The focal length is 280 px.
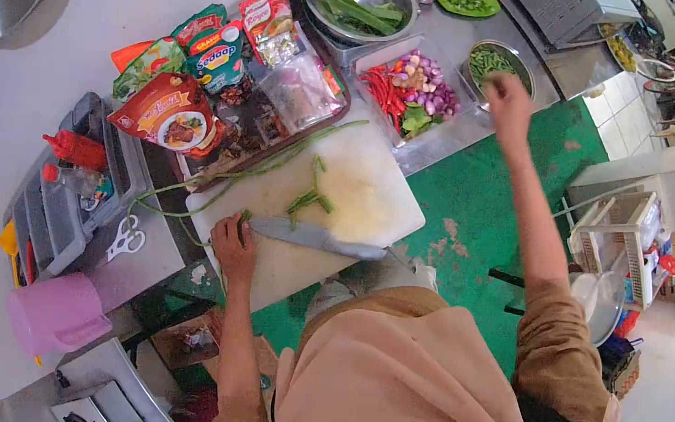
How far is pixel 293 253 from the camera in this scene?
54.9cm

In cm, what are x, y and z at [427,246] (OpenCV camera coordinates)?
(45.6, 18.5, 139.1)

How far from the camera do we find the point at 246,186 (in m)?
0.568

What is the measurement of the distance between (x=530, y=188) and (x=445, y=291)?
3.995 ft

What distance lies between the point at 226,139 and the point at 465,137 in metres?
0.547

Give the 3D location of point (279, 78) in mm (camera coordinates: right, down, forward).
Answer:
(-129, -285, 559)

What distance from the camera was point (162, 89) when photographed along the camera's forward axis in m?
0.346

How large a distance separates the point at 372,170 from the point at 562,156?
1.568 meters

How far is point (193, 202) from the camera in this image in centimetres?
55.8

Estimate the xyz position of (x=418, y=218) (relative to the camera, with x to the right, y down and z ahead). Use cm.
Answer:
(16.5, 1.6, 56.4)

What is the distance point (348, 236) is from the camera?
1.823ft

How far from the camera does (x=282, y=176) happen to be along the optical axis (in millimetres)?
570

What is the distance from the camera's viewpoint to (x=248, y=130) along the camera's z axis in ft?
1.884

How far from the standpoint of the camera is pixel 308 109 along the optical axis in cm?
56.1

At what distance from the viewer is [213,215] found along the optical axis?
56.1 centimetres

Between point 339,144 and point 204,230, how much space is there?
337 mm
